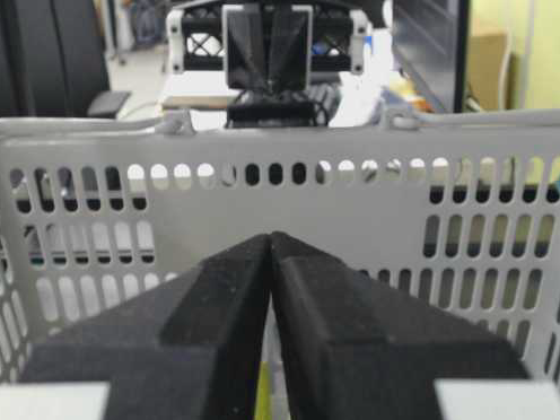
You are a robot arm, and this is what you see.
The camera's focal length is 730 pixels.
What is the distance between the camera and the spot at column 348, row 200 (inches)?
I'd say 19.1 inches.
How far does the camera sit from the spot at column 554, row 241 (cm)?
49.5 centimeters from the camera.
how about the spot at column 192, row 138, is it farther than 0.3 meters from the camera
yes
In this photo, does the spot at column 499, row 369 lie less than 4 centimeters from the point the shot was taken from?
no
